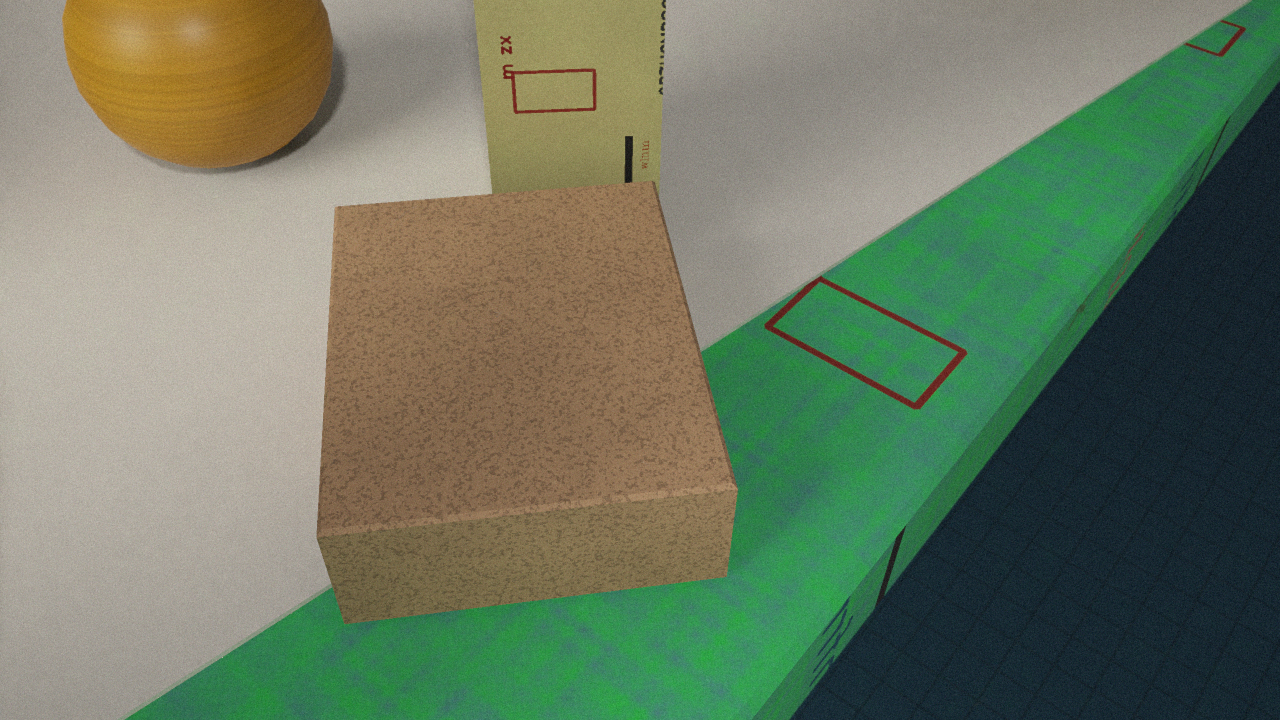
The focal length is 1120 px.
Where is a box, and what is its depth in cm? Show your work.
Pixel: (514, 405)
Edges: (323, 417), (705, 370)
Span in pixels = √((705 - 323)² + (417 - 370)²) = 385 px
Actual span ≈ 6.5 cm
Depth = focal length × actual span / span in pixels = 1120 × 6.5 / 385 = 18.9 cm
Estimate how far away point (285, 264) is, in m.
0.26
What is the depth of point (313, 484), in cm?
21.1
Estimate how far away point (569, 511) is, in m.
0.18
